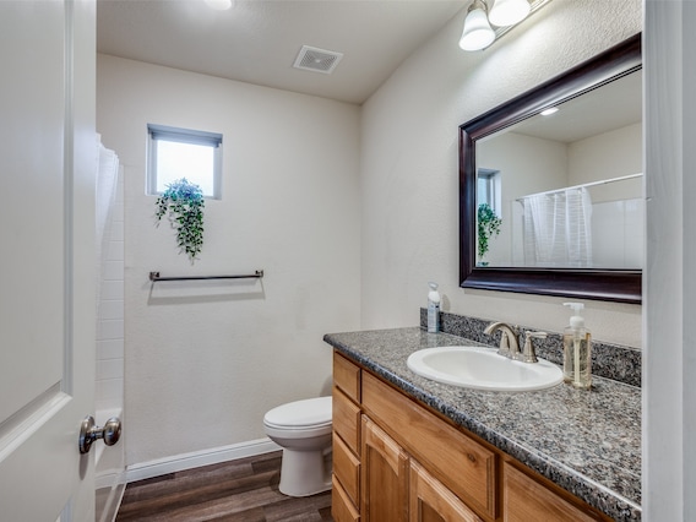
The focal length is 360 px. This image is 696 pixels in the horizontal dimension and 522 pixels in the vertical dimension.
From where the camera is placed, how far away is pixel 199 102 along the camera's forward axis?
232 cm

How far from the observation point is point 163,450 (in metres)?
2.24

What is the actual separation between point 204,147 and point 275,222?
0.67 meters

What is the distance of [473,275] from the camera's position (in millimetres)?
1625

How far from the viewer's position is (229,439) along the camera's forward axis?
2.38 meters

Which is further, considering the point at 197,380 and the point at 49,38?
the point at 197,380

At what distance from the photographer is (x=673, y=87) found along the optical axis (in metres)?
0.31

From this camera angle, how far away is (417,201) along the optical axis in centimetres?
205

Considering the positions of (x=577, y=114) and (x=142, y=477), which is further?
(x=142, y=477)

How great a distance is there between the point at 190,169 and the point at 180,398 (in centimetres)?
146

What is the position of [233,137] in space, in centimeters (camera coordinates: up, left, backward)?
(80, 74, -239)

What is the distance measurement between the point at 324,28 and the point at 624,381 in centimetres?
197

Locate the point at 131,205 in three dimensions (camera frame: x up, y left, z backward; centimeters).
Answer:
(33, 127, -219)

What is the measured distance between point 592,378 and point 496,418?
47 cm

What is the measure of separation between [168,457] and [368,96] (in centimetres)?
270

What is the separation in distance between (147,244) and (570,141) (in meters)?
2.22

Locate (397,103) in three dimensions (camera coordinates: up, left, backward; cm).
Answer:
(98, -31, -225)

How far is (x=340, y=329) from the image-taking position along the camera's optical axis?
105 inches

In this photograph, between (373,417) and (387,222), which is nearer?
(373,417)

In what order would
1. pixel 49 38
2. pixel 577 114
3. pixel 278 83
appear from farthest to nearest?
pixel 278 83 > pixel 577 114 > pixel 49 38

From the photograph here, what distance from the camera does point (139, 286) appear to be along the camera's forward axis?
7.21 feet

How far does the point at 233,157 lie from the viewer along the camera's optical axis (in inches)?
94.1

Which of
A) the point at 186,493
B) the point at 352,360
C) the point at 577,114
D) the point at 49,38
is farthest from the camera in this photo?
the point at 186,493
